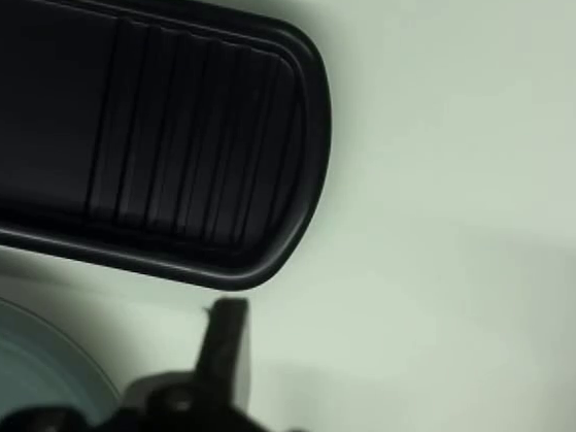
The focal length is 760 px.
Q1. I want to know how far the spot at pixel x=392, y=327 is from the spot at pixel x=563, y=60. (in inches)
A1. Approximately 7.4 inches

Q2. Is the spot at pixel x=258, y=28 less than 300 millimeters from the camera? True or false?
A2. False

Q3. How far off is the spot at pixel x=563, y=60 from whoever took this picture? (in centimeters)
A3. Approximately 43.8 centimeters

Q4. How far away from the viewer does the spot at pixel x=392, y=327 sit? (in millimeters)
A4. Approximately 465 millimeters

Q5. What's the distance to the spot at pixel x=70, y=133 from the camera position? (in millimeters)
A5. Approximately 443 millimeters

